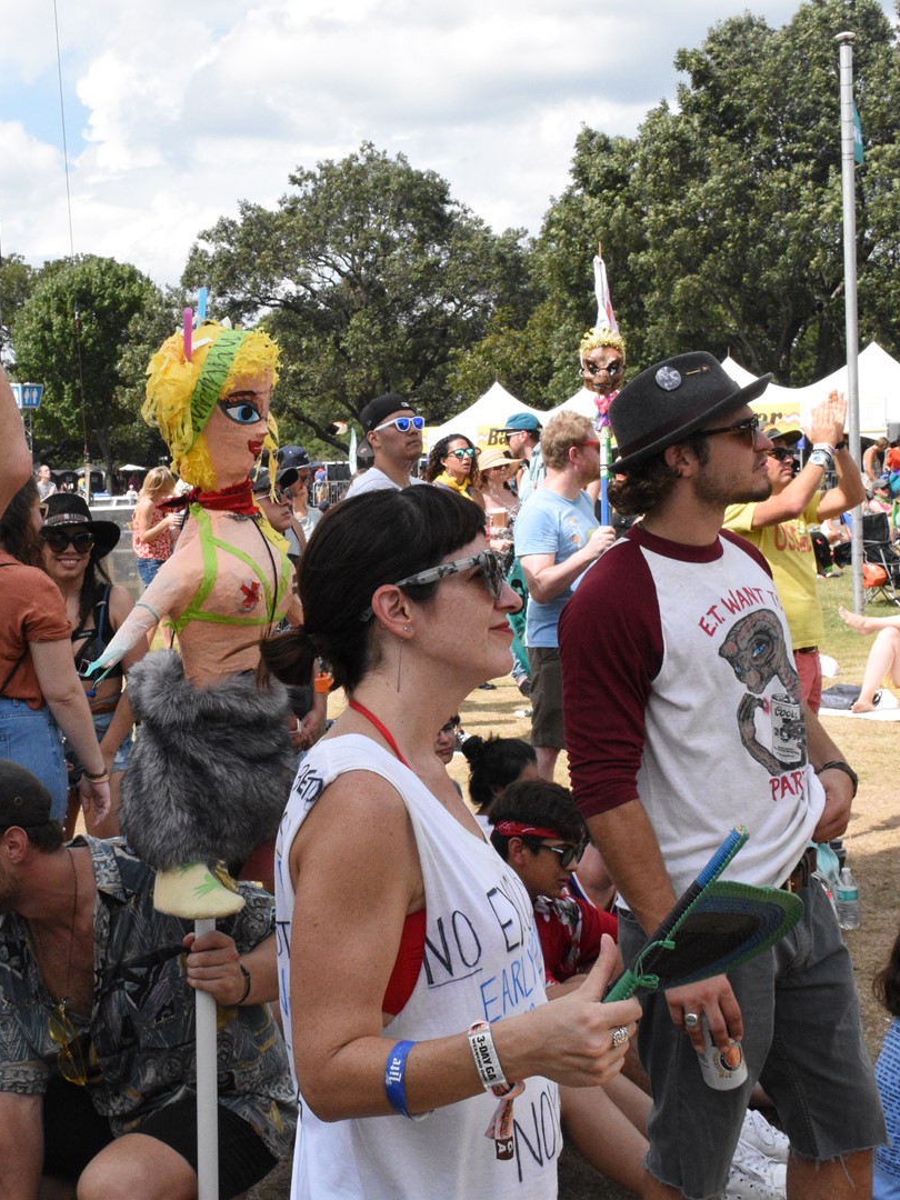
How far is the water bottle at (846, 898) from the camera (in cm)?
579.3
